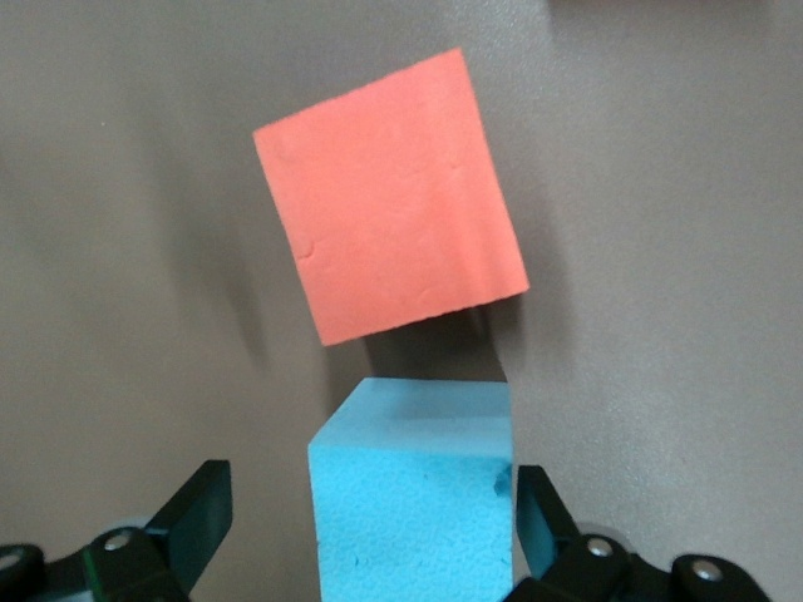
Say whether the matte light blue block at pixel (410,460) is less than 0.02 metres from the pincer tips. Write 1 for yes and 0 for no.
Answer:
0
